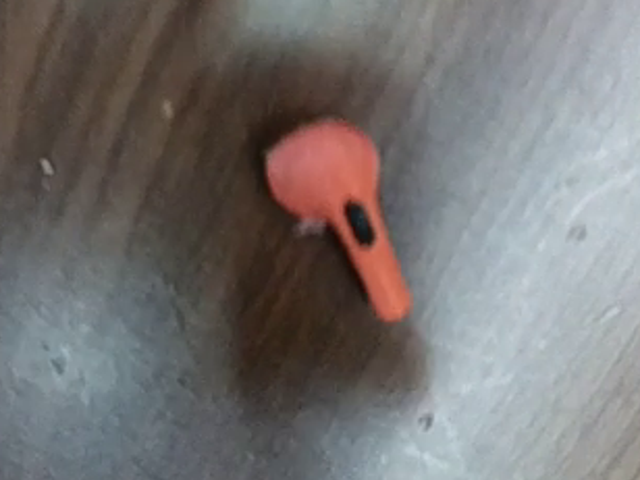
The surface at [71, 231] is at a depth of 4.4 in.
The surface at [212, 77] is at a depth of 4.2 in.
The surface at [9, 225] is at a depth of 4.4 in.
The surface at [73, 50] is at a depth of 4.1 in.
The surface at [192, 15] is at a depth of 4.1 in.
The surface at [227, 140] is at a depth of 4.3 in.
